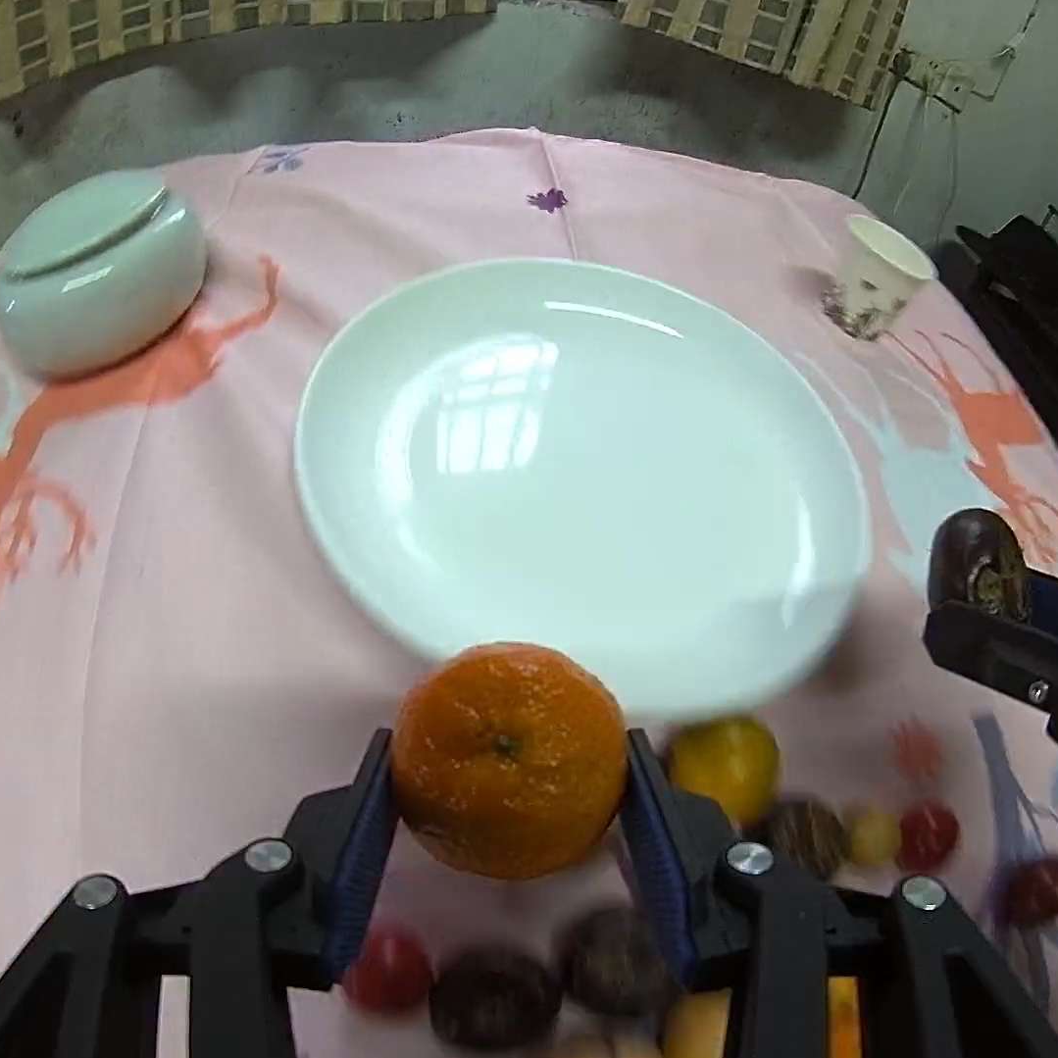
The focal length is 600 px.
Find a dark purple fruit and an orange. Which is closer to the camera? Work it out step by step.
Dark purple fruit: pixel (493, 999), depth: about 15.3 cm
Orange: pixel (509, 743), depth: about 9.7 cm
Compare the depths: 9.7 < 15.3
Closer: orange
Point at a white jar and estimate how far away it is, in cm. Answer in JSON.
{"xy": [106, 265], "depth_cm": 22.2}
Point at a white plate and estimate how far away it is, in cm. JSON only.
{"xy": [564, 455], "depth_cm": 26.8}
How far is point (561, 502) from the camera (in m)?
0.256
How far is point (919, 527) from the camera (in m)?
0.286
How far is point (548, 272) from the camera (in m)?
0.301
